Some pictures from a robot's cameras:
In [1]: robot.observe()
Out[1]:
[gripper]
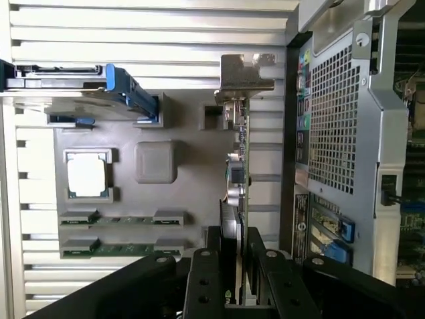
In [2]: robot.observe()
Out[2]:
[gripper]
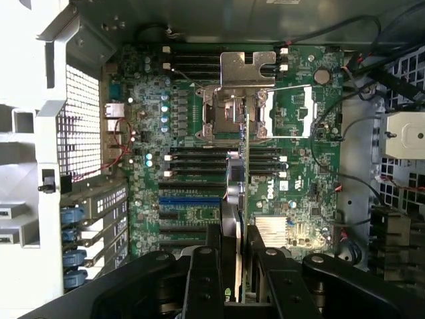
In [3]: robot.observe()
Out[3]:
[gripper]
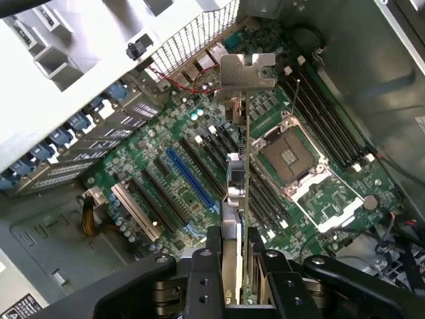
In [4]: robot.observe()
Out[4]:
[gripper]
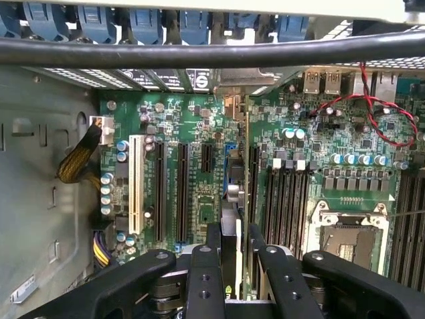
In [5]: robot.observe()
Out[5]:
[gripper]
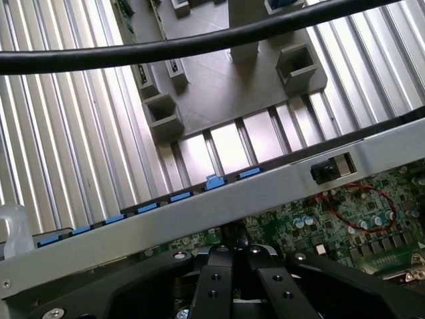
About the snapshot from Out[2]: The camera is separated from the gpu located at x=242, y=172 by 15.1 cm.
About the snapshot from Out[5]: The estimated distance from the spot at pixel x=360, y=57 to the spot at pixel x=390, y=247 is 20.7 cm.
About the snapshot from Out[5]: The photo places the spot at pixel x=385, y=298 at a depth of 7.6 cm.
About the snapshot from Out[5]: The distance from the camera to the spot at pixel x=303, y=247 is 25.6 cm.
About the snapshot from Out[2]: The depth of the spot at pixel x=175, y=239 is 36.0 cm.
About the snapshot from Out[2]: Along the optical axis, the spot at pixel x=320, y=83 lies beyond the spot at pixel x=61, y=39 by 12.9 cm.
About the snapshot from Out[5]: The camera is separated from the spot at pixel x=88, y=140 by 31.4 cm.
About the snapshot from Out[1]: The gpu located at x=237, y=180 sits 14.9 cm from the camera.
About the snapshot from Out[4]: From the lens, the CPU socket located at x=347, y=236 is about 24.3 cm away.
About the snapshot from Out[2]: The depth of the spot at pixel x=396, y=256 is 28.3 cm.
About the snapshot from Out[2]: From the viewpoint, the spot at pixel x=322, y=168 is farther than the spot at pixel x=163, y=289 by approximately 24.9 cm.
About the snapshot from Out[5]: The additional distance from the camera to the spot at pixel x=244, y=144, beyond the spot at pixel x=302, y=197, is 17.8 cm.
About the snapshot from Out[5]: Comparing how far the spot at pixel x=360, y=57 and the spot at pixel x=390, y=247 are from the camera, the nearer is the spot at pixel x=390, y=247.
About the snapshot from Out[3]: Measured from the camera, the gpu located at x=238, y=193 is 14.8 cm away.
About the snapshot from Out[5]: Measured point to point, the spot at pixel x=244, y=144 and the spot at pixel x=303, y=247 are 12.3 cm apart.
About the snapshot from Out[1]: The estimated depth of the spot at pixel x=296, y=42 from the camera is 28.8 cm.
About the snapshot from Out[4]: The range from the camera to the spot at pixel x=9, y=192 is 13.9 cm.
